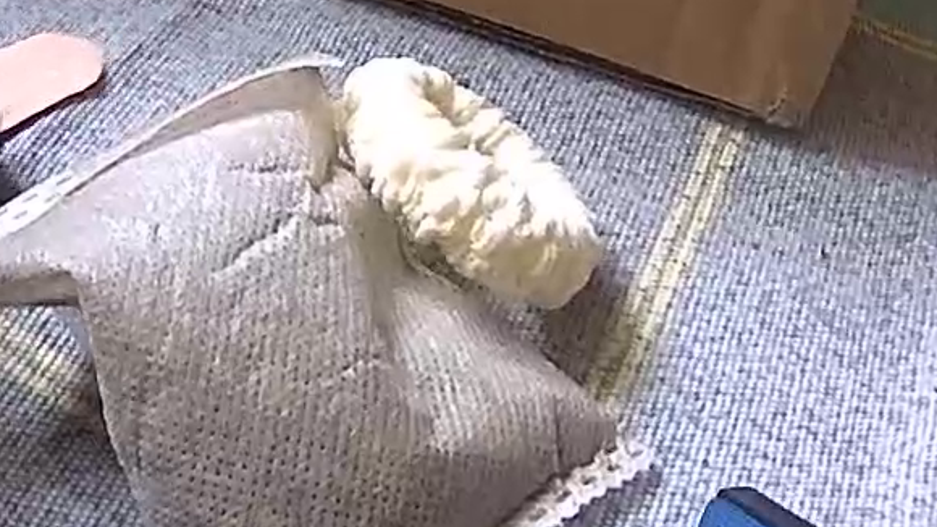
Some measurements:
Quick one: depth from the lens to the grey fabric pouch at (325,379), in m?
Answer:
0.143 m
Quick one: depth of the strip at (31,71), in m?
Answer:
0.220 m
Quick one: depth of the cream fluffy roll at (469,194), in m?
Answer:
0.161 m
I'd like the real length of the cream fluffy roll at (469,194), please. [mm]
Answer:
45 mm
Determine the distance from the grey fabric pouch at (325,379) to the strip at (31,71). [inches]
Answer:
4.1 in
